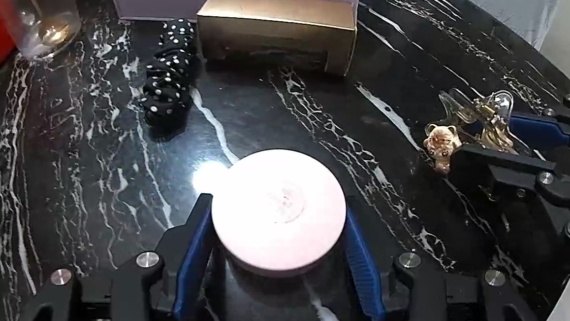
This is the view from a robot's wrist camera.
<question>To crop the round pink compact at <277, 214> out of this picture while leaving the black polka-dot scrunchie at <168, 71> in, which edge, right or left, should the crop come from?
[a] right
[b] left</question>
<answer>a</answer>
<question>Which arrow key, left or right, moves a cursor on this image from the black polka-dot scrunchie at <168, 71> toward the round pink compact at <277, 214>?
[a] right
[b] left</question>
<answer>a</answer>
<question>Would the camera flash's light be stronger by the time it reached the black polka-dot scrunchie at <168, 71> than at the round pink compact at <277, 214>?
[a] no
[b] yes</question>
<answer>a</answer>
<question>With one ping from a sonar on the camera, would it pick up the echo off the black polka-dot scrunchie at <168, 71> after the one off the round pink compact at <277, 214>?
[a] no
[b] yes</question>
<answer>b</answer>
